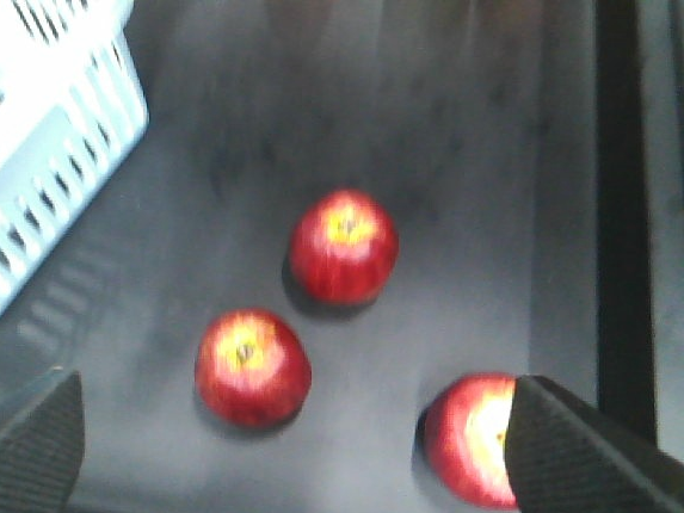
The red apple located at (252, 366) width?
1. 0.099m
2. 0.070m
2
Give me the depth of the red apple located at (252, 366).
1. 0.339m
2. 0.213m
1
